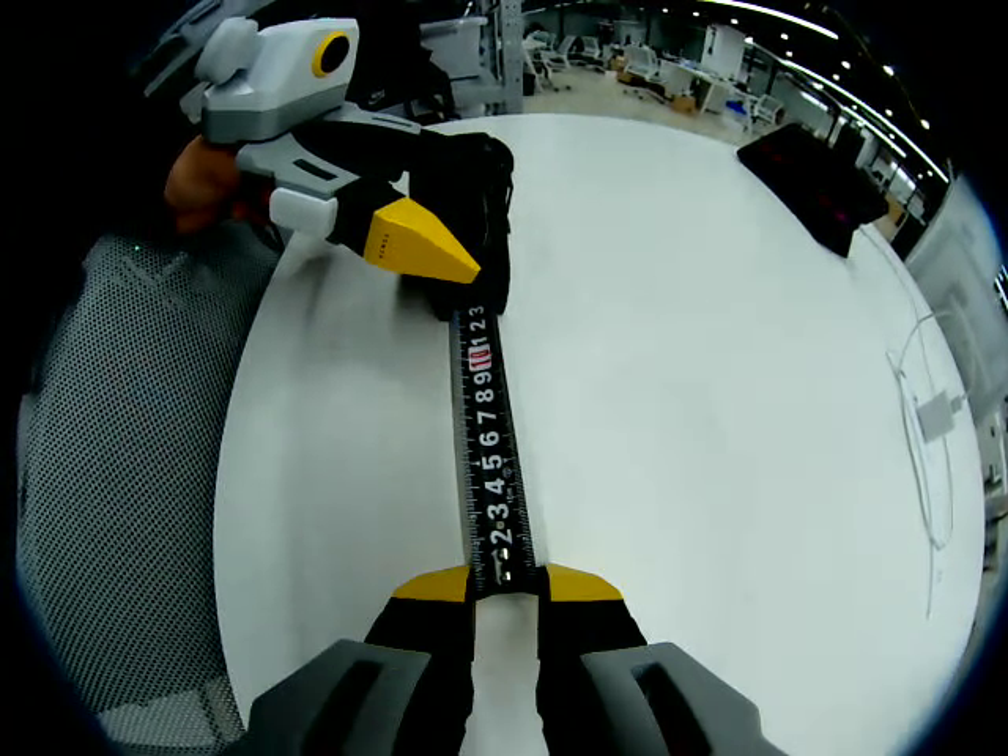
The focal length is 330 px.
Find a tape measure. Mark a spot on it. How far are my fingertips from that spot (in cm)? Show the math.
Where the fingertips would meet: at (517, 552), depth ≈ 12.5 cm
Tape measure: at (501, 555), depth ≈ 10.6 cm
Forward = object depth − fingertip depth = 10.6 − 12.5 = -1.9 cm
Right of the fingertips ≈ -0.6 cm
Down from the fingertips ≈ -0.9 cm
Distance = √(forward² + right² + down²) = √((-1.9)² + (-0.6)² + (-0.9)²) = 2.2 cm
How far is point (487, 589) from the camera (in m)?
0.10
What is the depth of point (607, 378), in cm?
15.4
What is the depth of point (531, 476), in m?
0.14
